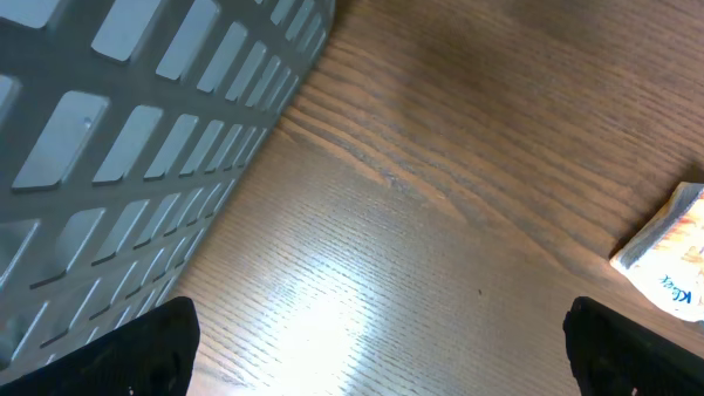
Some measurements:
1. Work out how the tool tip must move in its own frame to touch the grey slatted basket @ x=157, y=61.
left by 6.7cm / up by 5.6cm / forward by 4.9cm
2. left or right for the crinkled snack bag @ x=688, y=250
right
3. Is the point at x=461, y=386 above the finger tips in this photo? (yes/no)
no
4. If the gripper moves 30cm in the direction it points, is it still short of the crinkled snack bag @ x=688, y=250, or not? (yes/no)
no
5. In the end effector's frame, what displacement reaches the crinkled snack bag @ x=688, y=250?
right by 19.0cm / down by 6.5cm / forward by 12.0cm
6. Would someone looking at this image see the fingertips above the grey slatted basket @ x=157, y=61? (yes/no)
no
